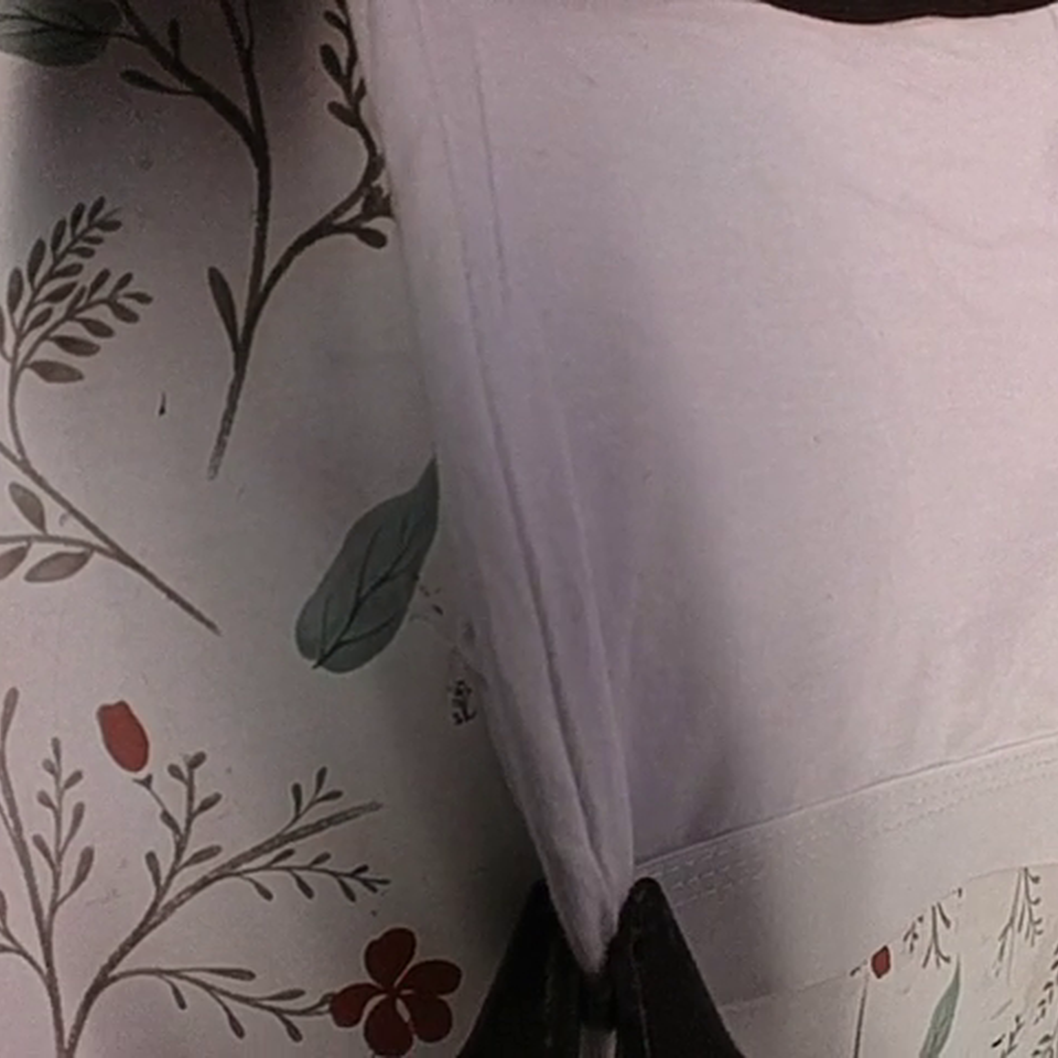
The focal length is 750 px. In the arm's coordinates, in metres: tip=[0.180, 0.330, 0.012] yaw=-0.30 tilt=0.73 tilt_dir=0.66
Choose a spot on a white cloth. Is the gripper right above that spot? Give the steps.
White cloth: at (787, 358)
Spot straight below the gripper: (587, 901)
Gap right in the image ≈ 0.038 m
Gap up in the image ≈ 0.082 m
Image right, in the arm's axes = (cos(yaw), sin(yaw)) = (cos(-0.30), sin(-0.30)) = (0.955, -0.296)
Image up, in the arm's axes = (-sin(yaw), cos(yaw)) = (0.296, 0.955)
Move = gap right × image right + gap up × image up = 0.038 × (0.955, -0.296) + 0.082 × (0.296, 0.955) = (0.061, 0.067) m
Goal = tip + move = (0.180, 0.330) + (0.061, 0.067) = (0.241, 0.397) m
Distance to move = √(0.061² + 0.067²) = 0.091 m
Lined up (within 0.02 m)? 0.091 ≥ 0.02, so no
